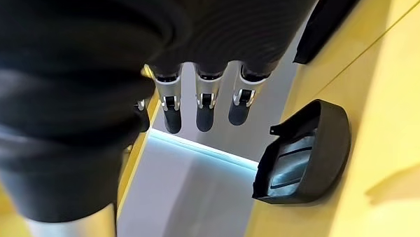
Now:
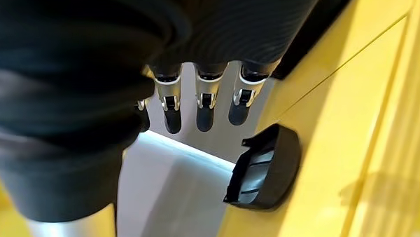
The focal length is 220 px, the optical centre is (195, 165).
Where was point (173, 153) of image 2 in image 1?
[190, 153]
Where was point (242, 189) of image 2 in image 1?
[272, 184]
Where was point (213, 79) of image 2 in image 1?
on the gripper
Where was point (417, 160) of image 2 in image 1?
out of view
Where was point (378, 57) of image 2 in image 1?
out of view
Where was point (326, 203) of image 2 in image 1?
[398, 187]
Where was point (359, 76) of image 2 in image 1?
[418, 33]
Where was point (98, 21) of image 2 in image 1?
on the gripper
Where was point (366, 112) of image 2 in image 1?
out of view
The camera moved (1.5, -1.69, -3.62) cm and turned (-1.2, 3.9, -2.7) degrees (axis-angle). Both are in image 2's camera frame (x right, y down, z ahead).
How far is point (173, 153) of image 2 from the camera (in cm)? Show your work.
Same point in image 1: (190, 153)
Lens distortion: small
With the camera's turn undone = (190, 153) rotated by (1.2, -3.9, 2.7) degrees = (176, 148)
Parallax in y = 148 - 153 = -5 px, too small to triangulate
Depth by eye: about 86.7 cm
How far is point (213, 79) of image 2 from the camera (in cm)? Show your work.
Same point in image 1: it moves with the camera, so can't triangulate
Depth by eye: about 14.6 cm
